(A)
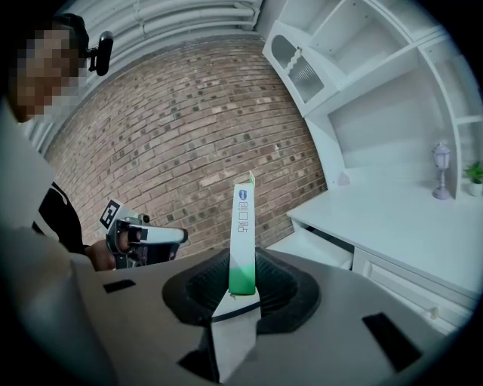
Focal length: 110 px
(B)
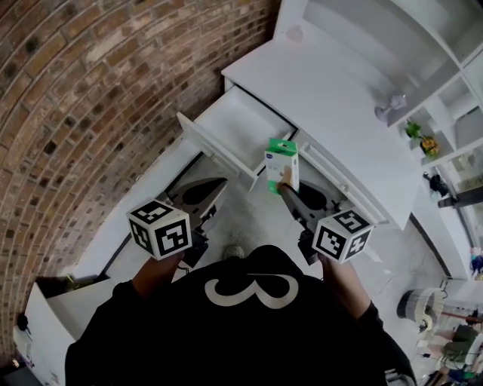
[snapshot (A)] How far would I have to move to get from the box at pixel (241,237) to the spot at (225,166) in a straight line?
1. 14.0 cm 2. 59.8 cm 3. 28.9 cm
2

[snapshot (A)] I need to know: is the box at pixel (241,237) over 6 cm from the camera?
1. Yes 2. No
1

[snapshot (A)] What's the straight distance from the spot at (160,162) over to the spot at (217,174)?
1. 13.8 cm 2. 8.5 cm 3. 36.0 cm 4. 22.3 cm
3

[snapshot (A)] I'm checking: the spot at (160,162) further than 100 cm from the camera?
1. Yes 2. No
2

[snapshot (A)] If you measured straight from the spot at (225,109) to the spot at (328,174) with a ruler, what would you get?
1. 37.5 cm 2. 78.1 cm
2

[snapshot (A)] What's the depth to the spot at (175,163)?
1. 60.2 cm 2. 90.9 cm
1

